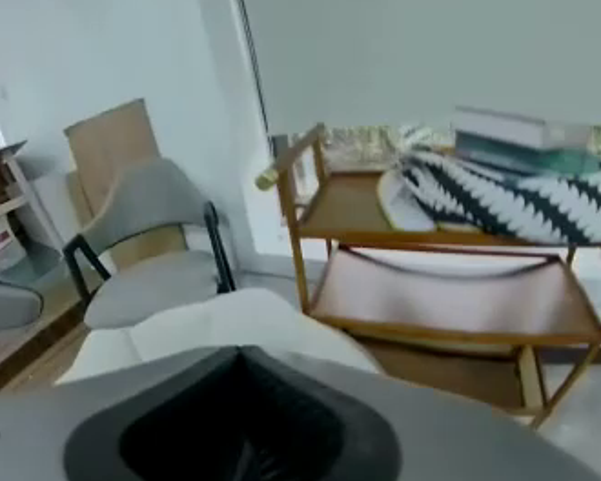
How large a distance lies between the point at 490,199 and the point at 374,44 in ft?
1.98

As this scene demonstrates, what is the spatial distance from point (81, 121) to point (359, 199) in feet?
4.14

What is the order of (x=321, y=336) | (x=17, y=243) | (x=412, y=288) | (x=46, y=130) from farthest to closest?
(x=17, y=243) → (x=46, y=130) → (x=412, y=288) → (x=321, y=336)

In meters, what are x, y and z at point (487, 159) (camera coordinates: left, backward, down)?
(-0.322, -0.431, -0.127)

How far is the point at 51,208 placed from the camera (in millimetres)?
1190

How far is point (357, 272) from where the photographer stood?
76.7 centimetres

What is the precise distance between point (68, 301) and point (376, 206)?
59.42 inches

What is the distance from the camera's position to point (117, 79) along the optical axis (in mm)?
804

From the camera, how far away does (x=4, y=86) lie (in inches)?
42.78

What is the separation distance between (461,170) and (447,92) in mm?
447

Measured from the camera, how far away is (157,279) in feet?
2.68

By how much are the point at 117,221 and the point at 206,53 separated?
2.252 feet

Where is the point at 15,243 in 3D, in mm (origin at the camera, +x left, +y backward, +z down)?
(1990, -1311, 79)

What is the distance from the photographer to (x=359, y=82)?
30.68 inches

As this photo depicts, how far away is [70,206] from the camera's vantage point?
1296 millimetres

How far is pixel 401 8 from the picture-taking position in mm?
623

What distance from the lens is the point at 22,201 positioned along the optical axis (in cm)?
103.6

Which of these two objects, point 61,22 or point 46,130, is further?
point 46,130

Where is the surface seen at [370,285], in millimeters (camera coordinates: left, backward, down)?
(-180, -716, 114)

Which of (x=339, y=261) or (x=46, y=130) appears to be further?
(x=46, y=130)

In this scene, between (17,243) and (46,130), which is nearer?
(46,130)

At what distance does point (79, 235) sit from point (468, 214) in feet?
3.44

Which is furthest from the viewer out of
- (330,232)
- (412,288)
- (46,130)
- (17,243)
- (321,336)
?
(17,243)
